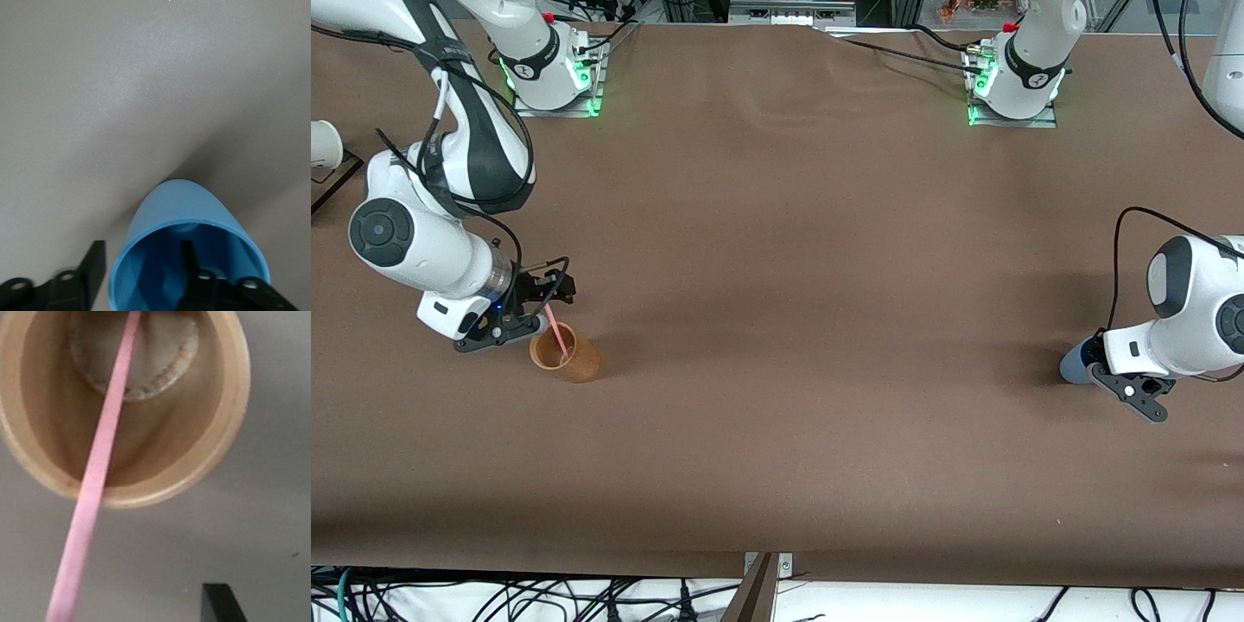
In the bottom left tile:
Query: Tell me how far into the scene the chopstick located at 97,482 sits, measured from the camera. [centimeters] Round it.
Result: 18 centimeters
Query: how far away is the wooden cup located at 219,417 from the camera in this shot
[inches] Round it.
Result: 7 inches
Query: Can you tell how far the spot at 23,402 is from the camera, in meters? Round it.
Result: 0.18 meters
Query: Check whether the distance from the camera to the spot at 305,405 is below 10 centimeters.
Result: no
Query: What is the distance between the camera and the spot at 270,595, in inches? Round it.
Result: 13 inches
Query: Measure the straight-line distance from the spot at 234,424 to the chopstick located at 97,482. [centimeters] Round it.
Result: 5 centimeters
